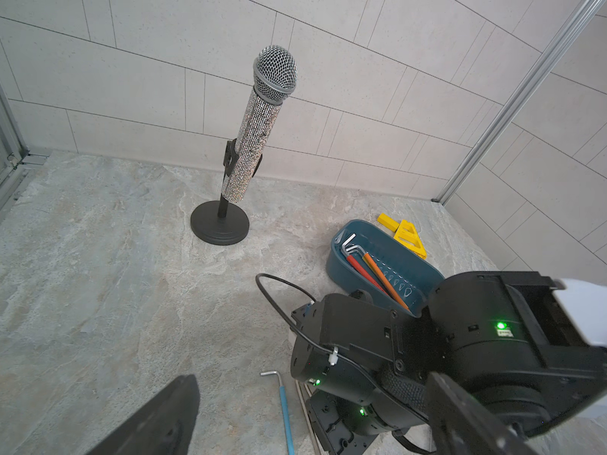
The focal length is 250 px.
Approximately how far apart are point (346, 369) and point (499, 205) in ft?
2.672

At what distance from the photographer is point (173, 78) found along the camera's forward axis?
1.628ft

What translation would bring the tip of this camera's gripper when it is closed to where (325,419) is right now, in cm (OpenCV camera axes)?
(1.7, 12.2, 14.9)

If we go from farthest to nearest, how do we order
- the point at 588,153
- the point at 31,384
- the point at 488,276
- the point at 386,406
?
the point at 588,153 → the point at 31,384 → the point at 386,406 → the point at 488,276

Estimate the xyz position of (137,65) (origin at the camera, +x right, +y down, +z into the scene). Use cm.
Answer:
(-29.0, -26.8, 47.2)

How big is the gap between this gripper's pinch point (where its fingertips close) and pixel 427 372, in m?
0.121

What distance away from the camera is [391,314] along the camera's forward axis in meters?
0.194

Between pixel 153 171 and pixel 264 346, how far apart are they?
421 mm

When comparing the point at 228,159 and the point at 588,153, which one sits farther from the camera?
the point at 588,153

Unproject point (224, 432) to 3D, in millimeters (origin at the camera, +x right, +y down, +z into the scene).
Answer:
(-87, 215, 281)

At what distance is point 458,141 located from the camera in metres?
0.760

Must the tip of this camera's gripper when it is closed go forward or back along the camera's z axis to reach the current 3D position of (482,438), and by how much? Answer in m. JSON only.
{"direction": "back", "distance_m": 0.034}

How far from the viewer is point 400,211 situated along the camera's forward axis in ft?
2.476

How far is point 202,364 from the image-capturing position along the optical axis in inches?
12.72

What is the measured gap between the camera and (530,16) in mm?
568

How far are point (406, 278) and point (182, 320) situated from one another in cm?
42.9

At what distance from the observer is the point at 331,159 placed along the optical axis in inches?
27.47

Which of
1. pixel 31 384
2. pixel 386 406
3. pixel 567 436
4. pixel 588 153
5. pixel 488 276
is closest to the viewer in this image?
pixel 488 276

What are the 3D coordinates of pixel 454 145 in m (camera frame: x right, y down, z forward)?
(0.466, -0.235, 0.768)

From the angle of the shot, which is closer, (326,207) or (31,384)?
(31,384)

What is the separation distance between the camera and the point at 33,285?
340 millimetres

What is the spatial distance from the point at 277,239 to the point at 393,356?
36.9 cm

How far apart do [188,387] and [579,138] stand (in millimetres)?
899

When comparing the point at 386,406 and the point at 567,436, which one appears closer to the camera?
the point at 386,406

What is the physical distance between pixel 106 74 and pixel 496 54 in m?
0.838

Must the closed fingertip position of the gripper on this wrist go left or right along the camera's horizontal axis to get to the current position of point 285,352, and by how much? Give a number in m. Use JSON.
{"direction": "left", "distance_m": 0.030}

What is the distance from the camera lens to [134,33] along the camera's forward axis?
445mm
